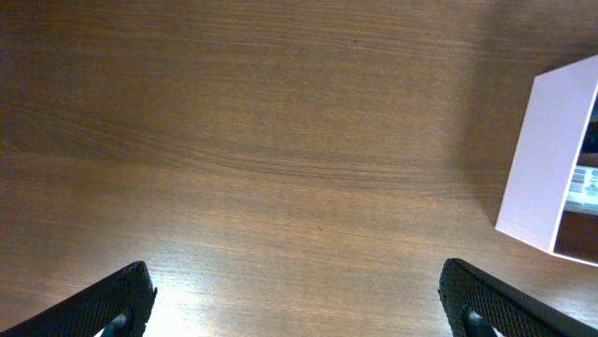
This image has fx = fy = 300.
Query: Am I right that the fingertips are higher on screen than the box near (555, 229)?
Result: No.
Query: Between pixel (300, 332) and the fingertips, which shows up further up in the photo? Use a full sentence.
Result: In the photo, the fingertips appear further up.
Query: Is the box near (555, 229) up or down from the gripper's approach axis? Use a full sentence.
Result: In the gripper's frame, the vertical direction toward the box near (555, 229) is down.
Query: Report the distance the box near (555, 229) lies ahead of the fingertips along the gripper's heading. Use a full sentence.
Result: Along the gripper's pointing direction, the box near (555, 229) lies ahead of the fingertips by 158 mm.
